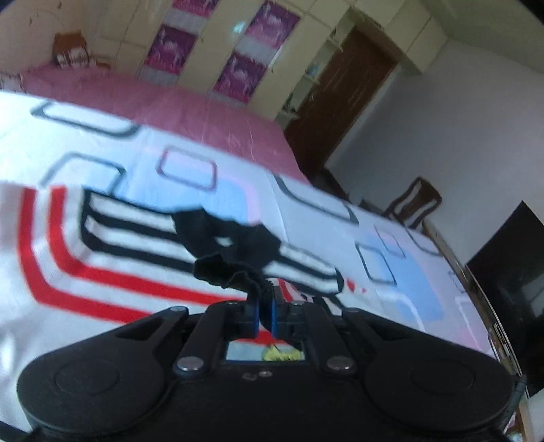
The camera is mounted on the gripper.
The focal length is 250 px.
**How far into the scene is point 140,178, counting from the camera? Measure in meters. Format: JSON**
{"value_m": 0.32}

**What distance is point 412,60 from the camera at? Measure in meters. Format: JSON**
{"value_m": 2.14}

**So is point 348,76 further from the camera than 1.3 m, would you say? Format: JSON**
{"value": true}

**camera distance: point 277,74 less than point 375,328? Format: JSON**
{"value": false}

